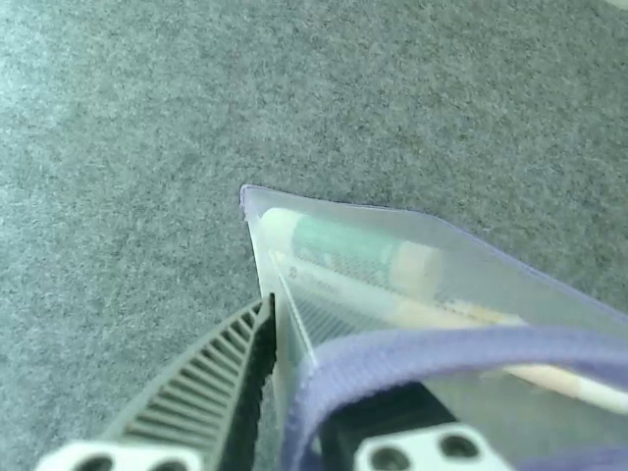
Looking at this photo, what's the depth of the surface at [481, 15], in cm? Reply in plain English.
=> The camera sees the surface at [481, 15] at a depth of 36.4 centimetres.
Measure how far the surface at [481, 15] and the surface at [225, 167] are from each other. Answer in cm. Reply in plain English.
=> distance from the surface at [481, 15] to the surface at [225, 167] is roughly 25.1 centimetres
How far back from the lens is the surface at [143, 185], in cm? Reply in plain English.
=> The surface at [143, 185] is at a depth of 26.8 centimetres.
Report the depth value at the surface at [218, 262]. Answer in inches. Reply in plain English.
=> In camera coordinates, the surface at [218, 262] has a depth of 10.5 inches.
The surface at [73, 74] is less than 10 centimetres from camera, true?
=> no
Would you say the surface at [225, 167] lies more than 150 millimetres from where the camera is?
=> yes
